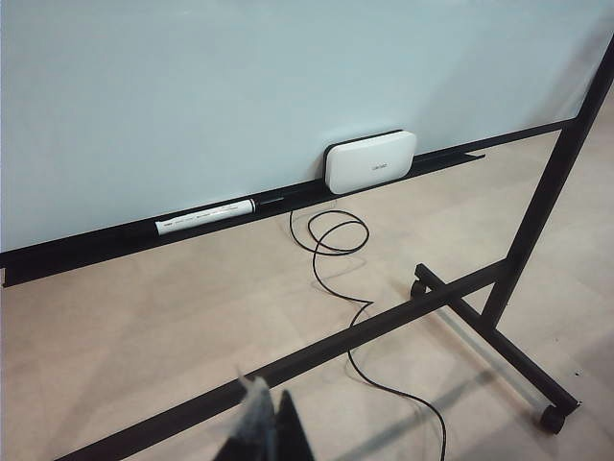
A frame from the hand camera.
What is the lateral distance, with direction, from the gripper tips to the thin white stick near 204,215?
11.3cm left
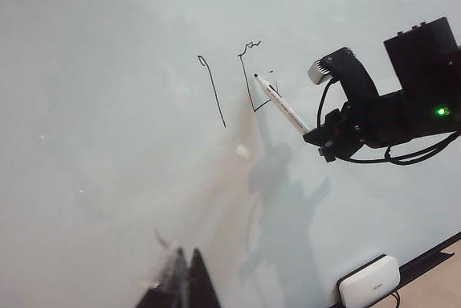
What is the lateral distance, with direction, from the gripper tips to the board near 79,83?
18.3cm left
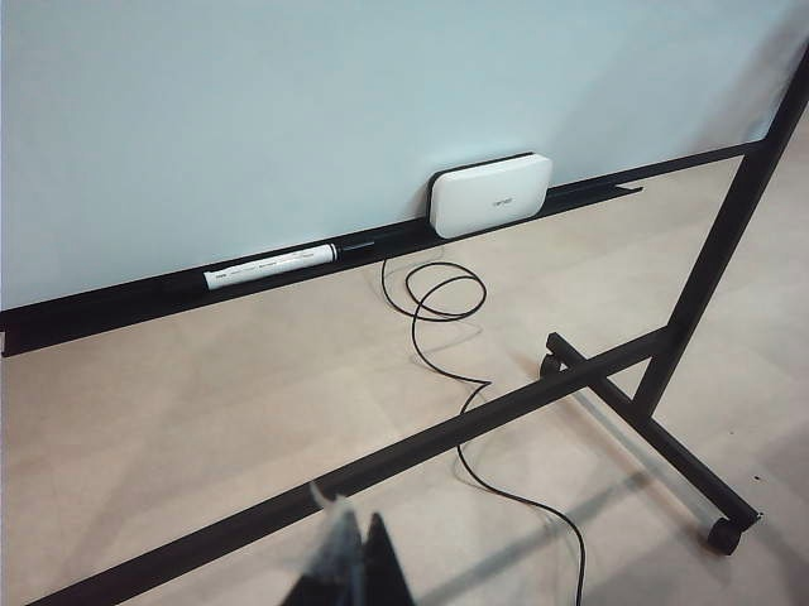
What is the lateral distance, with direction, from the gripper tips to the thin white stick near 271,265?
11.2cm left
